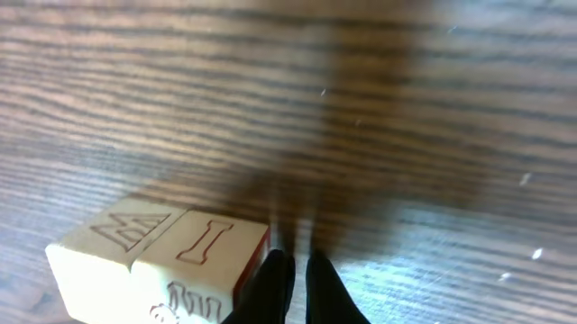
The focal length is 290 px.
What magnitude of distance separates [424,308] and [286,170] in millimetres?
64

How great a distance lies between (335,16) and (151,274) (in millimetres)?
82

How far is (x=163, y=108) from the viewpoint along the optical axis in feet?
0.304

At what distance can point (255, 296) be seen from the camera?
6.6 centimetres

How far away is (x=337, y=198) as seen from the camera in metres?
0.088

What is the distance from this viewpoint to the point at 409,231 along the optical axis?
0.281ft

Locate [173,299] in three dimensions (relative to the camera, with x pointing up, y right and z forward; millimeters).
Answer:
(-37, -31, 78)

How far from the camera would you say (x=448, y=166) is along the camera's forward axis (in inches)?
2.98

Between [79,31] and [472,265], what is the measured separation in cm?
13.8

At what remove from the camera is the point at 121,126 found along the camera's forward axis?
0.328ft

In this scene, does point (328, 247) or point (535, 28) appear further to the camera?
point (328, 247)

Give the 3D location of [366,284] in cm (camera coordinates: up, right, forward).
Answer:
(-4.1, 2.5, 9.7)

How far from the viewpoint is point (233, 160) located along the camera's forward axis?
0.093 m

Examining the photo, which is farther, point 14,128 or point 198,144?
point 14,128

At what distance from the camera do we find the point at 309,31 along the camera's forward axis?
73mm

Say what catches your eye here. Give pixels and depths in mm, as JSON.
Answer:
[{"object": "worktop", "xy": [433, 108], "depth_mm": 71}, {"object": "pale cube", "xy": [154, 262], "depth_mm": 80}]

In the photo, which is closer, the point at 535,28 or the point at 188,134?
the point at 535,28

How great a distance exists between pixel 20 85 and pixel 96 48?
41mm
